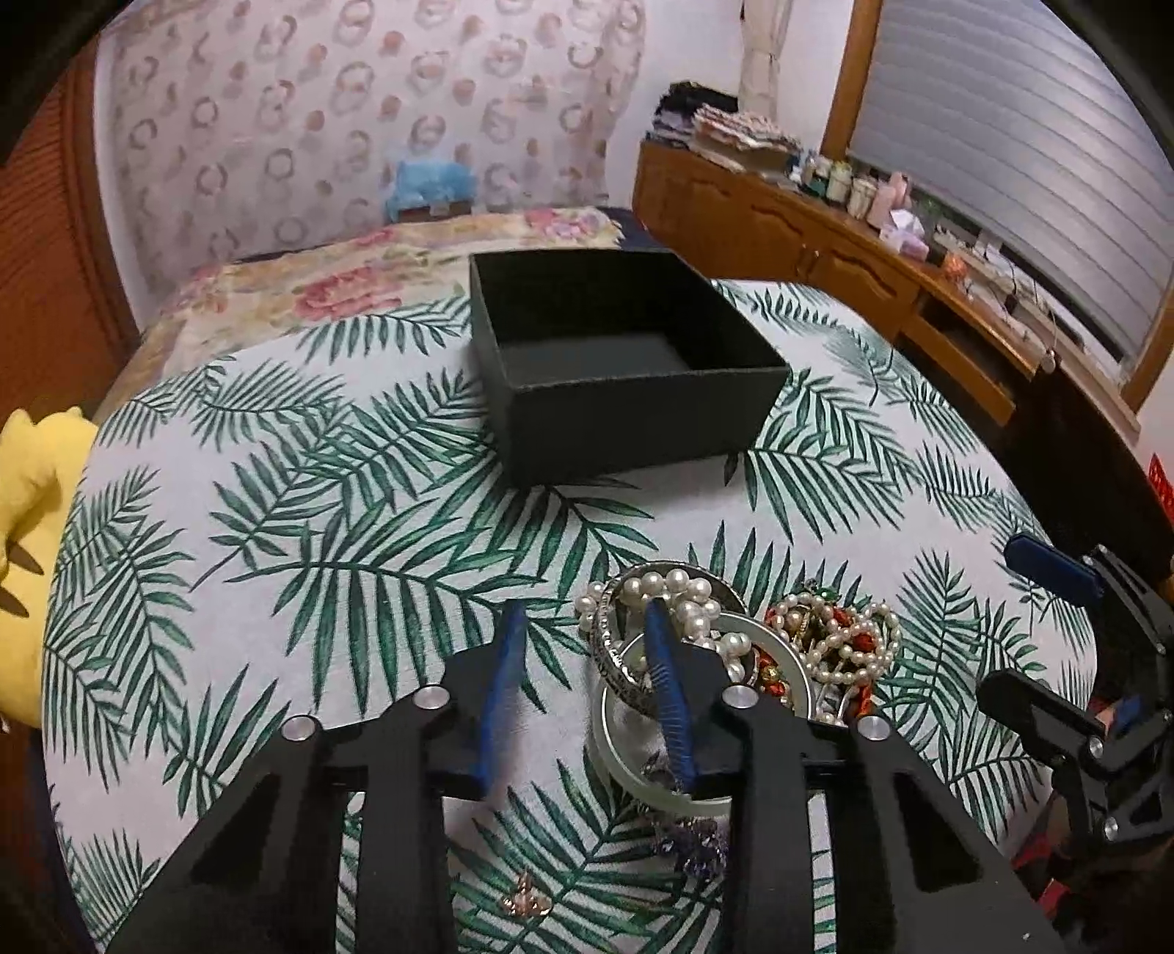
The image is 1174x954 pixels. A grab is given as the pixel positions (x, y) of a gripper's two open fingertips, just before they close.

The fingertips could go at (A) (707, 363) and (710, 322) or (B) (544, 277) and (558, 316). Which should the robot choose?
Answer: B

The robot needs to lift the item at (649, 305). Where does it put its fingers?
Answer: [[454, 393], [526, 376]]

